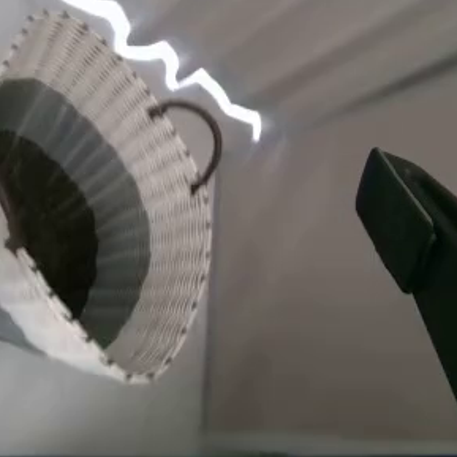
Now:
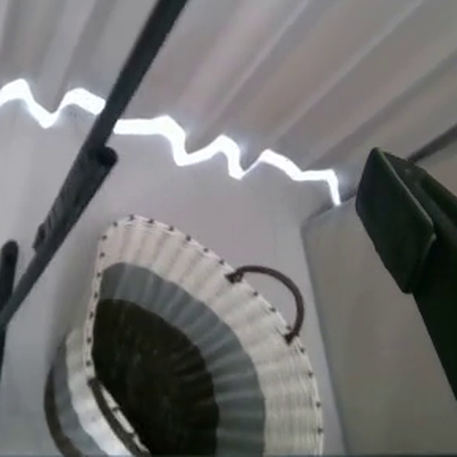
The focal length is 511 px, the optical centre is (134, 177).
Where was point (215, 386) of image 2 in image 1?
[100, 250]
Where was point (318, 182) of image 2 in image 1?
[245, 123]
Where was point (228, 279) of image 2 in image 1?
[149, 114]
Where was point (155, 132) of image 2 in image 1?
[102, 14]
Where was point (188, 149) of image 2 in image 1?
[130, 42]
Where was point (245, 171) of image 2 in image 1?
[179, 85]
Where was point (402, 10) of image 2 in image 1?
out of view
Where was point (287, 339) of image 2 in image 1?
[192, 189]
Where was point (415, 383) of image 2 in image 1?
[288, 304]
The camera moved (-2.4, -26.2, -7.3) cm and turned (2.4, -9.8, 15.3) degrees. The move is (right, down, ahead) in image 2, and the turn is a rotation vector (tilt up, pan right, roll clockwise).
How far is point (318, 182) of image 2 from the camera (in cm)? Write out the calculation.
In image 1: (245, 123)
Lens distortion: small
Without the rotation = (245, 123) rotated by (-2.4, 9.8, -15.3) degrees = (323, 102)
Parallax in y = 102 − 182 = -80 px
Pixels from centre = 102 − 177 = -75 px
Depth = (focal length × move down − pixels from centre × move ahead) / parallax = (511 × (-26.2) − (-75) × (-7.3)) / (-80) = (-13388.2 − 547.5) / (-80) = -13935.7 / (-80) = 174.2 cm
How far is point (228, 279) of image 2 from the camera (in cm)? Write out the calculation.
In image 1: (149, 114)
Lens distortion: small
Without the rotation = (149, 114) rotated by (-2.4, 9.8, -15.3) degrees = (222, 121)
Parallax in y = 121 − 279 = -158 px
Pixels from centre = 121 − 177 = -56 px
Depth = (focal length × move down − pixels from centre × move ahead) / parallax = (511 × (-26.2) − (-56) × (-7.3)) / (-158) = (-13388.2 − 408.8) / (-158) = -13797 / (-158) = 87.3 cm
